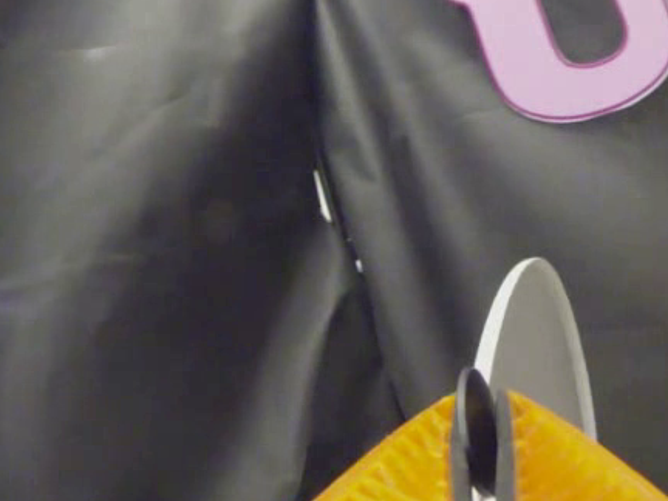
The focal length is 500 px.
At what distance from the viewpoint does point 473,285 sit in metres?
0.54

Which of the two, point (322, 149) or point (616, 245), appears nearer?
point (616, 245)

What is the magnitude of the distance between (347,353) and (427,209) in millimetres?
208

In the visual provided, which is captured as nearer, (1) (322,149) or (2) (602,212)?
(2) (602,212)

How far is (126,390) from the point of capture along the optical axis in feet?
1.34

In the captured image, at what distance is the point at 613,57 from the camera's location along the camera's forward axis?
0.42 metres

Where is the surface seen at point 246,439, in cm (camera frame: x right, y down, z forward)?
(-10.2, 21.8, 46.7)

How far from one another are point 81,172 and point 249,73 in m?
0.25

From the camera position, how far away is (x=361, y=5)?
0.61 meters

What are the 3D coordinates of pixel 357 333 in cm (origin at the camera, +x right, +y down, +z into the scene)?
(2.3, 10.8, 56.8)

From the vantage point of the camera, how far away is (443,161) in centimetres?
54.7

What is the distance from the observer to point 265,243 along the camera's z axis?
0.55 meters

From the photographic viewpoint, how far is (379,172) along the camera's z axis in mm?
579

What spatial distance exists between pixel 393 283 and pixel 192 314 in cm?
23.1

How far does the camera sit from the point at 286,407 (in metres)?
0.49

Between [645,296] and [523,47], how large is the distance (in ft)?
1.13

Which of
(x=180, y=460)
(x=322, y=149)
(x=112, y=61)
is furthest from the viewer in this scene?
(x=322, y=149)

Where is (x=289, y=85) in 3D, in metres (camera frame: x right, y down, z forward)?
(-0.066, -0.237, 0.614)

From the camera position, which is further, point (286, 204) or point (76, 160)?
point (286, 204)

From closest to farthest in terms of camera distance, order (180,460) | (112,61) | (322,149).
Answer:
(180,460) → (112,61) → (322,149)

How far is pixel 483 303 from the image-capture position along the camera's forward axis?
533 millimetres

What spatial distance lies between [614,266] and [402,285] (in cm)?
23.4

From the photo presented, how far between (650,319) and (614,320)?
3.8cm
